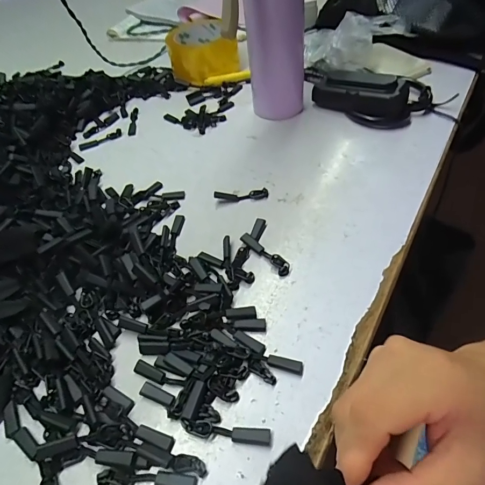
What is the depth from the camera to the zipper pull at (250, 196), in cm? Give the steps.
Opposite edges: (214, 197), (268, 193)
Actual size across the view ≈ 5.5 cm
Size in the image = √((268 − 214)² + (197 − 193)²) = 54 px
Focal length ≈ 360 px
Depth = focal length × actual size ÷ size in the image = 360 × 5.5 ÷ 54 = 36.7 cm
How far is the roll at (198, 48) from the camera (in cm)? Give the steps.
Opposite edges: (168, 52), (238, 52)
Actual size across the view ≈ 10.4 cm
Size in the image = 238 − 168 = 70 px
Depth = focal length × actual size ÷ size in the image = 360 × 10.4 ÷ 70 = 53.5 cm
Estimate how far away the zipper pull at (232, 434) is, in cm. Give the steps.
Opposite edges: (183, 427), (271, 438)
Actual size across the view ≈ 5.6 cm
Size in the image = √((271 − 183)² + (438 − 427)²) = 89 px
Depth = focal length × actual size ÷ size in the image = 360 × 5.6 ÷ 89 = 22.7 cm
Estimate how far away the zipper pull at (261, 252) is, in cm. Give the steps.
Opposite edges: (244, 233), (288, 273)
Actual size across the view ≈ 5.2 cm
Size in the image = √((288 − 244)² + (273 − 233)²) = 59 px
Depth = focal length × actual size ÷ size in the image = 360 × 5.2 ÷ 59 = 31.7 cm
